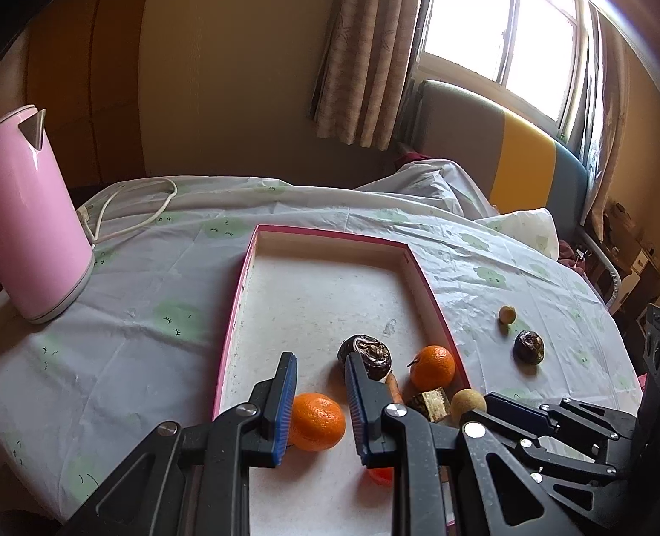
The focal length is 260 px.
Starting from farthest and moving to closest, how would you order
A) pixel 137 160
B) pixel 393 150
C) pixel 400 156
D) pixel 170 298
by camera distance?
pixel 137 160 → pixel 393 150 → pixel 400 156 → pixel 170 298

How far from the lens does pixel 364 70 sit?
0.769 metres

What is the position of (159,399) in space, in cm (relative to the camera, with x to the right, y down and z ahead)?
(-12.8, 9.7, 14.9)

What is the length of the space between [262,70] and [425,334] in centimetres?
127.1

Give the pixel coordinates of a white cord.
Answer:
(129, 210)

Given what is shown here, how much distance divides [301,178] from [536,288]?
1143 millimetres

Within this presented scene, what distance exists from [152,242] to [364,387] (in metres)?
0.320

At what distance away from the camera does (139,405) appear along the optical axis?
139mm

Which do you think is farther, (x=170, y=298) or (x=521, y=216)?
(x=521, y=216)

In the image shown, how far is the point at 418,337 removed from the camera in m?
0.243

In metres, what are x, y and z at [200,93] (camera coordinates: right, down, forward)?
(-0.639, -0.907, 0.998)

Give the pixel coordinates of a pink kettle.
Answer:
[30, 239]

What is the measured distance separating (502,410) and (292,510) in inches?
6.00

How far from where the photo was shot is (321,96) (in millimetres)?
911

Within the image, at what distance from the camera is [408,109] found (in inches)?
37.85

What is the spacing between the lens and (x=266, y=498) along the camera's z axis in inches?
4.43

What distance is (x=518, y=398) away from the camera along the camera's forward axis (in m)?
0.199

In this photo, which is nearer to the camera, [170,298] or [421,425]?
[421,425]

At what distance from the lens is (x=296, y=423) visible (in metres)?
0.132
